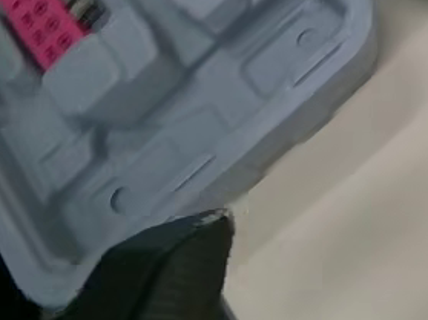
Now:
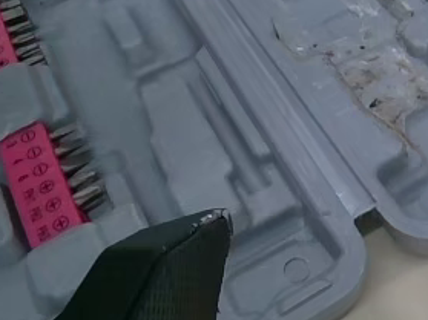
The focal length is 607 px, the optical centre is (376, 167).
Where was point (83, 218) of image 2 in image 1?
[84, 30]
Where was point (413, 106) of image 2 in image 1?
out of view
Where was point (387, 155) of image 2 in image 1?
out of view
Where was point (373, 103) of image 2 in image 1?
out of view
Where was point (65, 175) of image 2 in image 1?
out of view
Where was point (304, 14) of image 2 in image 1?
out of view
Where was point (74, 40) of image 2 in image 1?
out of view
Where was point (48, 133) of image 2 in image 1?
out of view
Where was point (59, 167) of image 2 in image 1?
out of view
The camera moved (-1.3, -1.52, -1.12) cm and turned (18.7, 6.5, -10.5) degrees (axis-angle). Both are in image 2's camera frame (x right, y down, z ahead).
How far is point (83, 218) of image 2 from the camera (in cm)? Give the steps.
Match in image 1: (84, 30)
Lens distortion: small
With the camera's turn undone = (84, 30) rotated by (-18.7, -6.5, 10.5) degrees = (19, 169)
Disparity in x = 19 - 83 = -64 px
Pixels from centre = 19 - 376 = -357 px
Depth = (focal length · move right - pixels from centre · move ahead) / disparity = (607 · (-1.3) - (-357) · (-1.12)) / (-64) = (-789.1 - 399.84) / (-64) = -1188.94 / (-64) = 18.6 cm
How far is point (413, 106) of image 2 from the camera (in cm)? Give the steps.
Match in image 1: out of view, so can't triangulate
Depth by eye ≈ 21.0 cm
